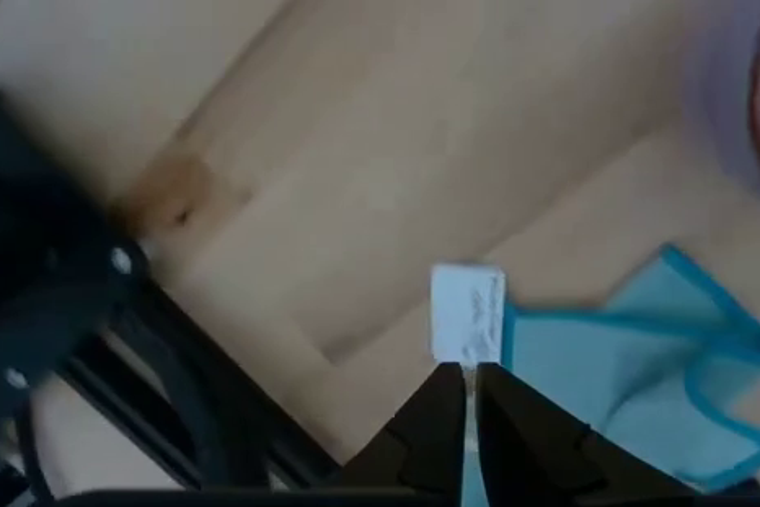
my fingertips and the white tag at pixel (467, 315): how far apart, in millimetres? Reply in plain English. The separation between the fingertips and the white tag at pixel (467, 315) measures 152mm.
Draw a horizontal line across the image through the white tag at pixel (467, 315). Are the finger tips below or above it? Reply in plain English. In the image, the finger tips are below the white tag at pixel (467, 315).
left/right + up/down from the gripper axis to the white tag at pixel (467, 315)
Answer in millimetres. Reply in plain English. To center the white tag at pixel (467, 315) on the tool axis, the gripper moves 10mm to the right and 41mm down.
